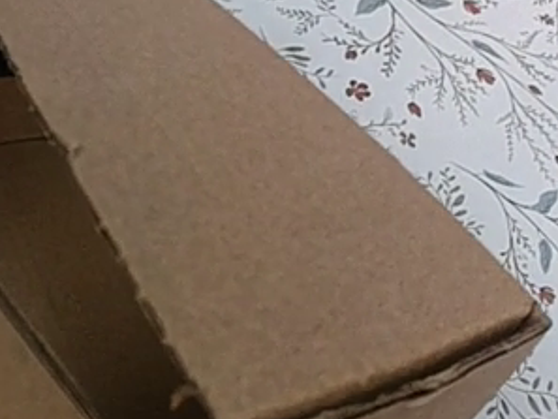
point <376, 17> camera depth (cm)	45.1
camera range to point <401, 2> (cm)	46.5
farther from viewpoint point <489, 77> vs point <303, 113>	point <489, 77>
point <29, 2> distance to camera (cm)	10.7
Euclidean point <160, 220>–point <29, 2> (cm)	6.1
point <498, 164> depth value (cm)	40.5
point <160, 220> distance from viewpoint (cm)	7.3
distance from point <401, 2> to point <303, 113> (cm)	39.8
